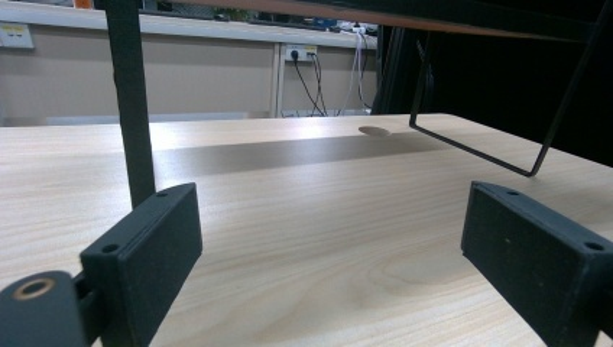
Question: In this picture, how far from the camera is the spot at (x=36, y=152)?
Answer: 29.7 centimetres

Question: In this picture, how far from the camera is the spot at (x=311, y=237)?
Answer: 21.7 centimetres

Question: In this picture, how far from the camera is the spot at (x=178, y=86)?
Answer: 129.8 centimetres

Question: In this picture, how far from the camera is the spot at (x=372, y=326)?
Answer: 15.5 centimetres

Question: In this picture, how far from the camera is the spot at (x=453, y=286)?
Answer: 18.5 centimetres

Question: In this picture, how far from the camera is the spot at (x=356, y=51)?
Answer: 159.0 centimetres

